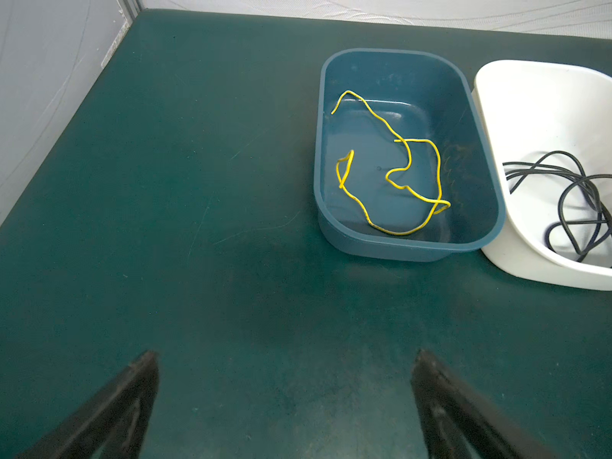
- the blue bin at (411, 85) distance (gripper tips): 369 millimetres.
